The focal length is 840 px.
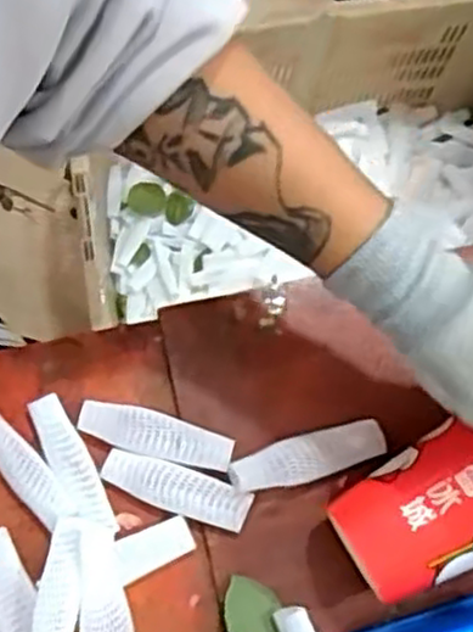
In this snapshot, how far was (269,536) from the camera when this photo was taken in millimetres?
478

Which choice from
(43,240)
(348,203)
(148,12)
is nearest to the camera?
(148,12)

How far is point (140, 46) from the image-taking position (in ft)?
1.121

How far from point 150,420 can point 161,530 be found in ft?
0.205

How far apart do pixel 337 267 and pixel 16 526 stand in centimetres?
23.8

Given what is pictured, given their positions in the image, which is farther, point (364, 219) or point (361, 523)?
point (361, 523)

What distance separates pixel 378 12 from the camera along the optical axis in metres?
1.122

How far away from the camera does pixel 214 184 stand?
0.389 meters

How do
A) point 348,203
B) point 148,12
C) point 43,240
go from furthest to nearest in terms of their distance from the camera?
point 43,240 > point 348,203 > point 148,12

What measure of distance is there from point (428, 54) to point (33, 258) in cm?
69.1

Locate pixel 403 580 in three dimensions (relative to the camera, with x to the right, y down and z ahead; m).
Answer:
(0.083, 0.133, 0.426)

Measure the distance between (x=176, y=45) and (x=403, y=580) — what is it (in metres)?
0.276

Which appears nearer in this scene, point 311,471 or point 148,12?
point 148,12

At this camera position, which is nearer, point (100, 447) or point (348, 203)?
point (348, 203)

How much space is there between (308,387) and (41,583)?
191 millimetres

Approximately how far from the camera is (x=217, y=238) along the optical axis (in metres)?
1.270

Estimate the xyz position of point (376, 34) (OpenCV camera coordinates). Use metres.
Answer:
(0.180, -0.367, 1.161)

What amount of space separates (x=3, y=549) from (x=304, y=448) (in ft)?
0.593

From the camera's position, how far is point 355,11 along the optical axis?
1121mm

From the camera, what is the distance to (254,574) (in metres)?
0.472

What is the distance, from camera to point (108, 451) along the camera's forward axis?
0.485 m

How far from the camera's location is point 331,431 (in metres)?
0.488

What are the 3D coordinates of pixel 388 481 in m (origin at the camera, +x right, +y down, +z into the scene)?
(0.077, 0.086, 0.439)
